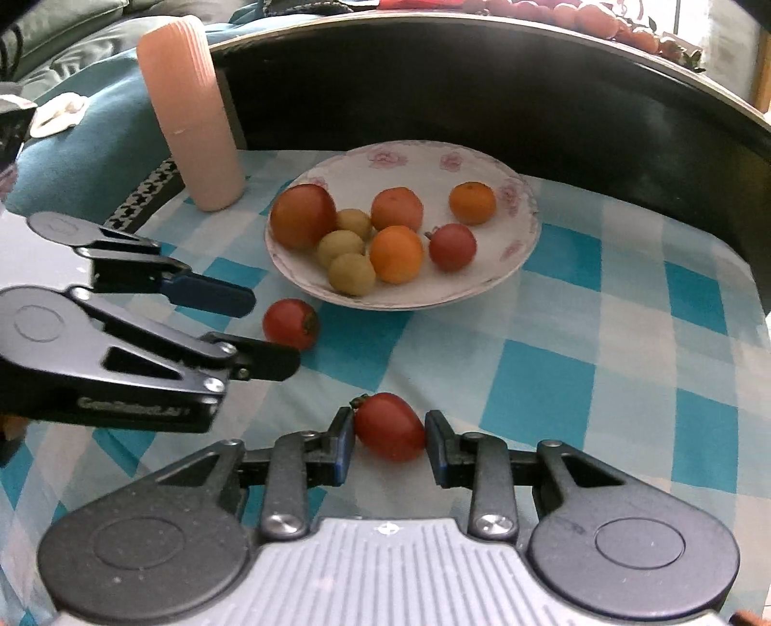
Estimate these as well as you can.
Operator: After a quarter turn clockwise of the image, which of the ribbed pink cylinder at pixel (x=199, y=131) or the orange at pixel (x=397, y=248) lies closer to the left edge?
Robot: the orange
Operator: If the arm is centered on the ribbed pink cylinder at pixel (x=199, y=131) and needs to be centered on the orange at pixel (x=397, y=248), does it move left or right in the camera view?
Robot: right
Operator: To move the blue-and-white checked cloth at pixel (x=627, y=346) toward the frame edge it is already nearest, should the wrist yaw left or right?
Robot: left
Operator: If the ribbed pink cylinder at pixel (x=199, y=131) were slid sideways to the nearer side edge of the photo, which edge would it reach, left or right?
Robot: left
